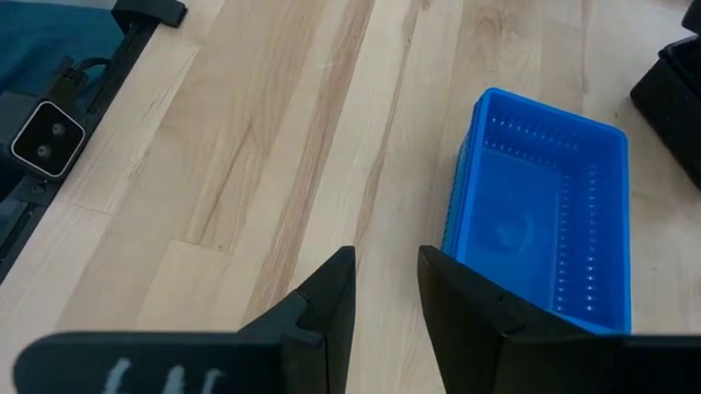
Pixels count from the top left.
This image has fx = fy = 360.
Of the spot at [89, 279] and the spot at [448, 113], the one farther from the camera is the spot at [448, 113].
The z-distance from the camera to the spot at [103, 39] is 52.3 cm.
The scene depth at the spot at [267, 319] is 6.2 cm.
From the camera's viewpoint, the closer of the spot at [563, 232] and the spot at [449, 298] is the spot at [449, 298].
The depth of the spot at [186, 256] is 25.6 cm.
